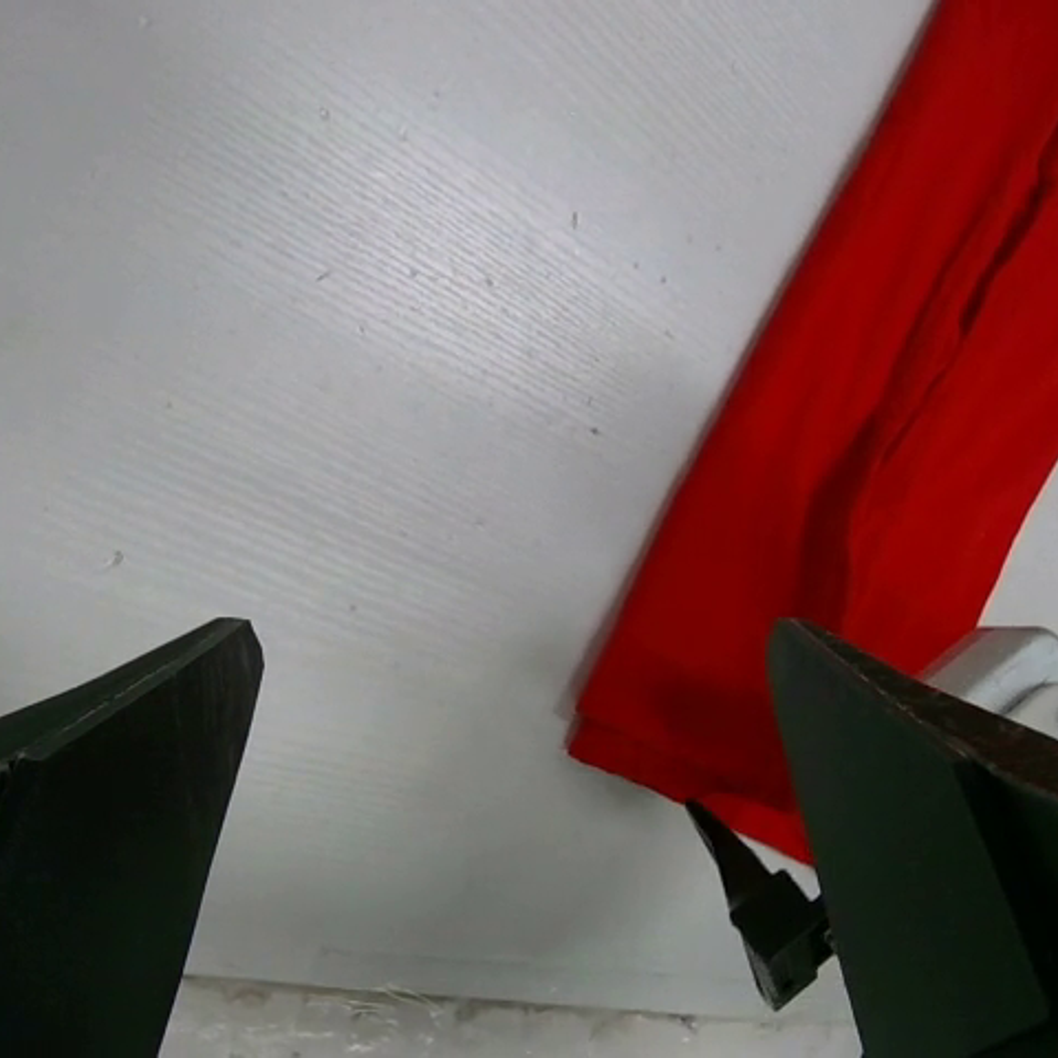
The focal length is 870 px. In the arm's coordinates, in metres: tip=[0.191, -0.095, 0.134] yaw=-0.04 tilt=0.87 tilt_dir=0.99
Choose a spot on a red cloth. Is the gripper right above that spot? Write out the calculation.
Red cloth: pixel (924, 369)
Going straight down, the gripper lands at: (295, 533)
Offset right in the picture ≈ 0.287 m
Offset up in the picture ≈ 0.050 m
Picture right, in the arm's axes = (cos(yaw), sin(yaw)) = (cos(-0.04), sin(-0.04)) = (0.999, -0.040)
Picture up, in the arm's axes = (-sin(yaw), cos(yaw)) = (0.040, 0.999)
Move = offset right * picture right + offset up * picture up = 0.287 * (0.999, -0.040) + 0.050 * (0.040, 0.999) = (0.289, 0.038) m
New position = tip + move = (0.191, -0.095) + (0.289, 0.038) = (0.480, -0.057) m
Length of the move = sqrt(0.289^2 + 0.038^2) = 0.291 m
Lined up (within 0.02 m)? 0.291 >= 0.02, so no
